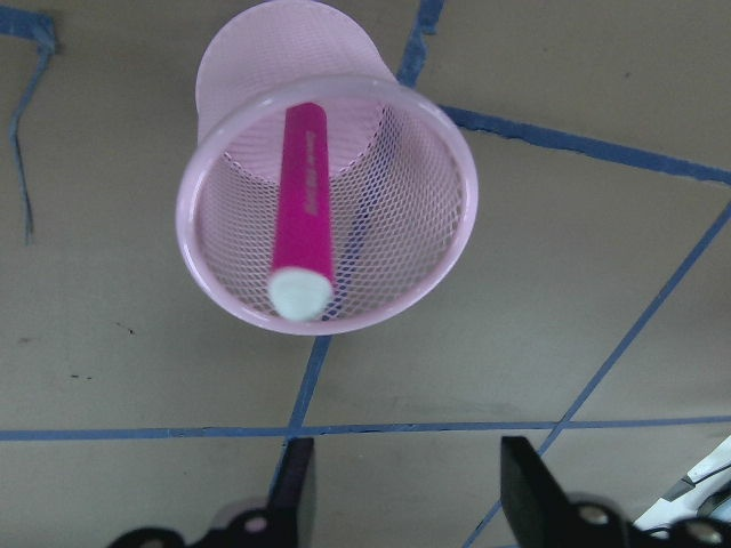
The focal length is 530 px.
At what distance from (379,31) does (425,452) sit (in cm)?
33.8

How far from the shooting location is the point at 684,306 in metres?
0.395

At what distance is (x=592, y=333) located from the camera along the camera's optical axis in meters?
0.391

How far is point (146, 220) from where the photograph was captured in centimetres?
25.2

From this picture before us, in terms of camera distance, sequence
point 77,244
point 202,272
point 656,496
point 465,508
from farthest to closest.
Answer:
point 656,496
point 465,508
point 77,244
point 202,272

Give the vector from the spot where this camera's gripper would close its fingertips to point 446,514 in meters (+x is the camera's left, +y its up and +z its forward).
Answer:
(-0.066, -0.182, 0.368)

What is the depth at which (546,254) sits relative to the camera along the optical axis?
0.327 m

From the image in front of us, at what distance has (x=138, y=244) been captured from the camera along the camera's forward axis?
10.22 inches

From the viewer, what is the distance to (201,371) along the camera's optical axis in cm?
32.5

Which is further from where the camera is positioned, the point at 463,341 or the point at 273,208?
the point at 463,341

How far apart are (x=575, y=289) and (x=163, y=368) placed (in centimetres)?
26.6

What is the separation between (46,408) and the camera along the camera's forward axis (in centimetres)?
31.5

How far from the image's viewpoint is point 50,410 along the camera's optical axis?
0.316 meters

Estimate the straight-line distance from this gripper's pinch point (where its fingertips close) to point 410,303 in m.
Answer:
0.055

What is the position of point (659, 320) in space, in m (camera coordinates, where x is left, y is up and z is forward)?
(-0.220, -0.035, 0.400)

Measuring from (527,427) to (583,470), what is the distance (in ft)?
0.435

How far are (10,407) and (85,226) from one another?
13.9cm

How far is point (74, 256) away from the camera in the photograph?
256mm

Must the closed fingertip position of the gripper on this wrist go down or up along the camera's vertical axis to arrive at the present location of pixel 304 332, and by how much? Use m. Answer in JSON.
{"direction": "up", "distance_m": 0.037}

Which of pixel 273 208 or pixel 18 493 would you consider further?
pixel 18 493

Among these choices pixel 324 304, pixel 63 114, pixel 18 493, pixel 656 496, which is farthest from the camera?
pixel 656 496

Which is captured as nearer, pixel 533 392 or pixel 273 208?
pixel 273 208

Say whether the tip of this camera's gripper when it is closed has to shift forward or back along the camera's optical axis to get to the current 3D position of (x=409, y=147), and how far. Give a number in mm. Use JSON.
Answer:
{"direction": "forward", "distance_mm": 46}

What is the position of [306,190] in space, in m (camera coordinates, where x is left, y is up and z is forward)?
(0.017, 0.024, 0.149)

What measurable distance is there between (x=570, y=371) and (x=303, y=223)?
0.341 m

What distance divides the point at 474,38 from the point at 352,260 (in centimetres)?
11.3

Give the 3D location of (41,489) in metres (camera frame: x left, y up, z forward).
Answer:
(0.223, -0.148, 0.362)
